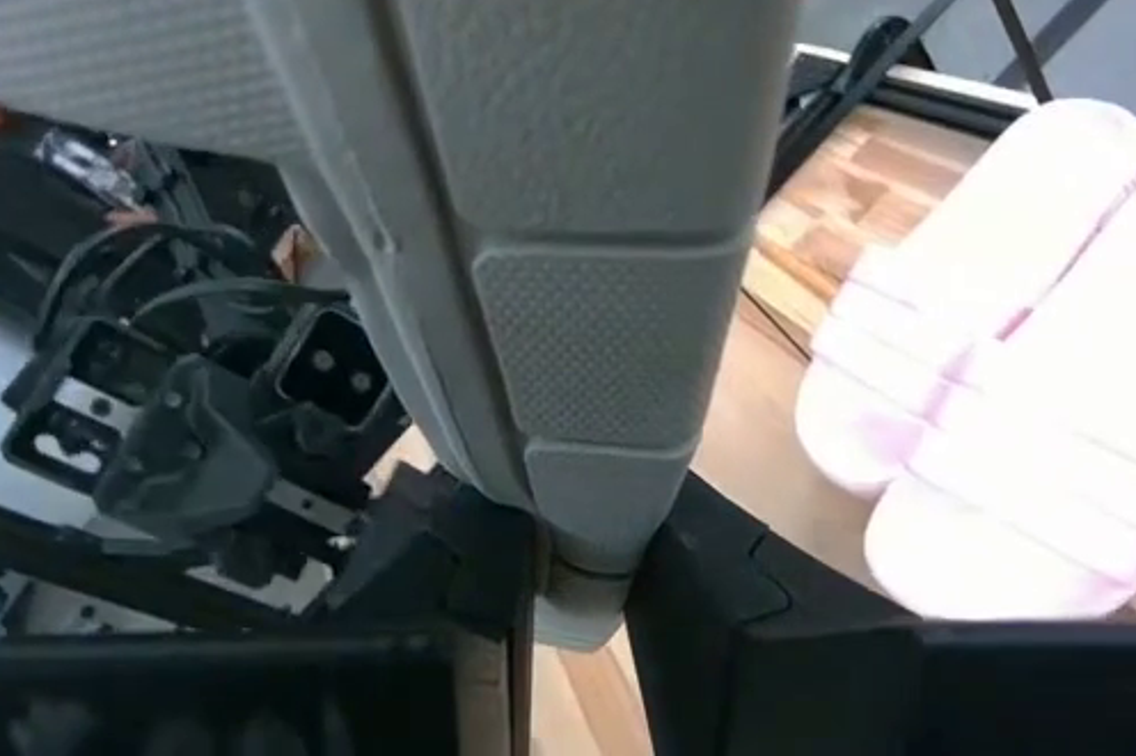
- Imagine wiping the image blank with a sideways stroke beginning at the right border. Does the pink slide at 940,294 vanish ahead of the centre point?
- Yes.
- A puck slides from the pink slide at 940,294 horizontally toward the right border of the image. Will it go over the image's central vertical line?
- No.
